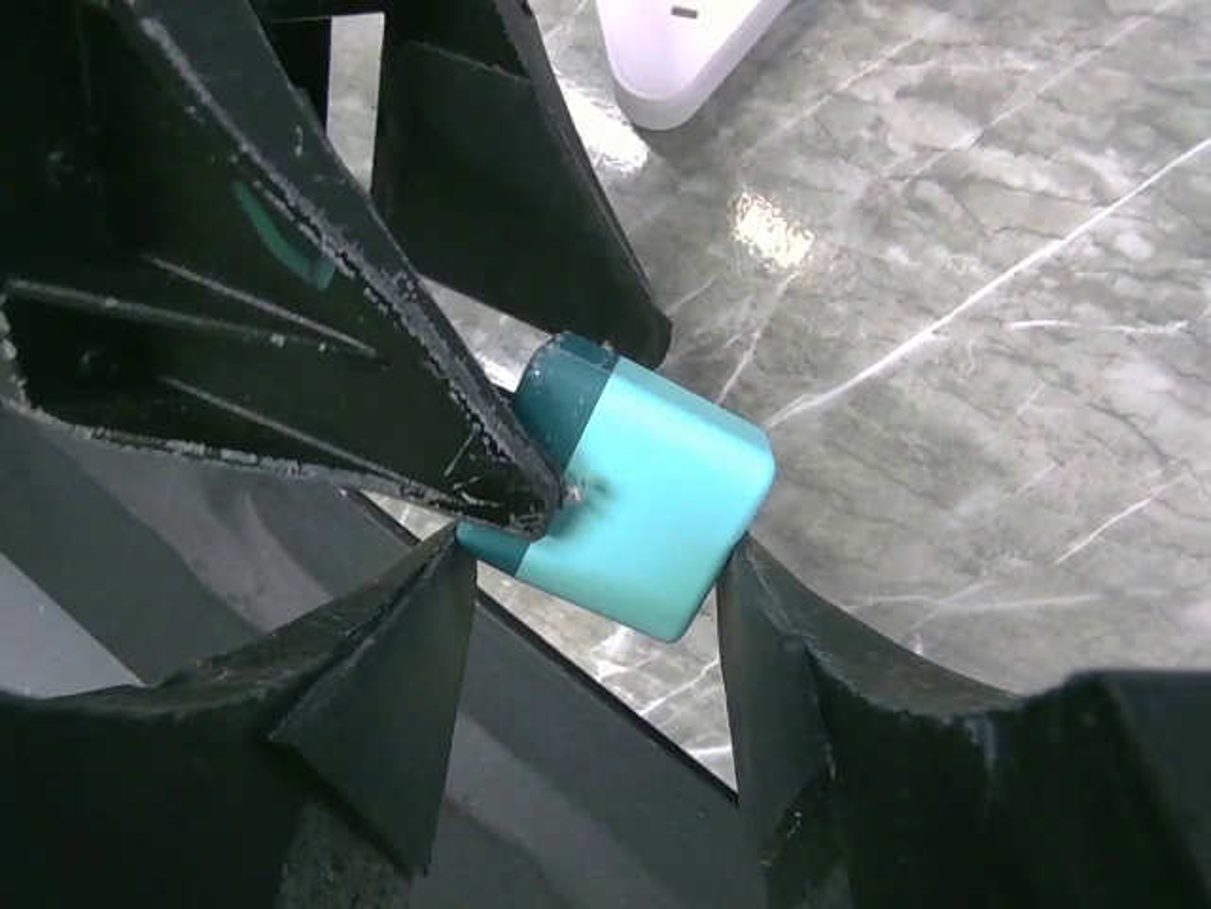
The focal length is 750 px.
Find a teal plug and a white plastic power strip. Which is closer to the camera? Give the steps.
Teal plug: at (666, 472), depth ≈ 12.1 cm
White plastic power strip: at (670, 48), depth ≈ 20.9 cm
Comparison: 12.1 < 20.9
Answer: teal plug
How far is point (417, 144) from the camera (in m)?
0.16
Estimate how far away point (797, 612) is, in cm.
9.7
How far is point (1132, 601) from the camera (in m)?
0.21
